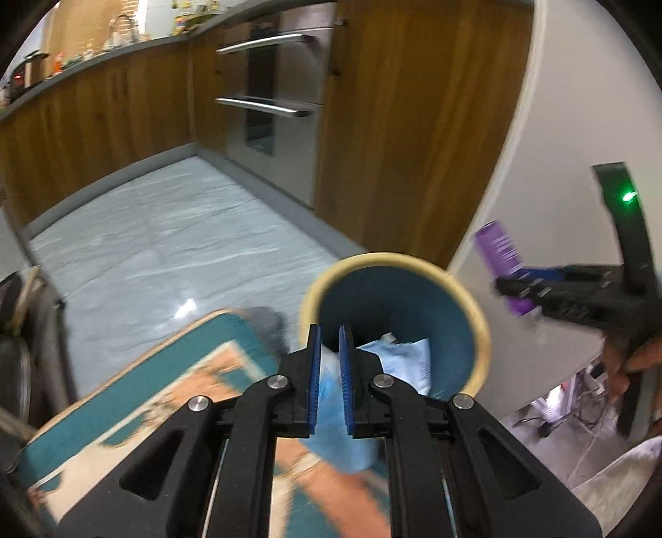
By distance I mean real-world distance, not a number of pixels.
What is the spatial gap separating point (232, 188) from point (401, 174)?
2.654 ft

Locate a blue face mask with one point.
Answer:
(331, 418)

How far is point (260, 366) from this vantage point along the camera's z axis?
10.62 inches

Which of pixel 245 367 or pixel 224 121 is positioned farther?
pixel 224 121

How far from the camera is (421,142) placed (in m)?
0.41

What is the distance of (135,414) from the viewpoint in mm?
196

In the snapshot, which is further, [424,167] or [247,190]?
[247,190]

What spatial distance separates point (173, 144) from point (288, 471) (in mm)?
1577

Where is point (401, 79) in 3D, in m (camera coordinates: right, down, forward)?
(0.136, -0.357, 0.358)

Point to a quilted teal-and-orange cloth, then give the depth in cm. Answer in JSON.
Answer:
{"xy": [174, 397], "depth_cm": 22.5}

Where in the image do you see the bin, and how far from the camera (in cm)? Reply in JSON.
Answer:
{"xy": [397, 314], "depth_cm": 44.3}

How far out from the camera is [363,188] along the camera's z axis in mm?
562

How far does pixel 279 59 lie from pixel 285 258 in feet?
1.96

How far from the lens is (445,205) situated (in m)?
0.44

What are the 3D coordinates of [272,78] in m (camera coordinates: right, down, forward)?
(-0.165, -0.566, 0.575)

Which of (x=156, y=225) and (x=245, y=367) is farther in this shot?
(x=156, y=225)

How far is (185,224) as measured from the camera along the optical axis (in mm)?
819

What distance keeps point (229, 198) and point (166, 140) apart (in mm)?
691

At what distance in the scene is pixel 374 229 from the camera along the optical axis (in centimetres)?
59.8

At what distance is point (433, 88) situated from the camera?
0.33m
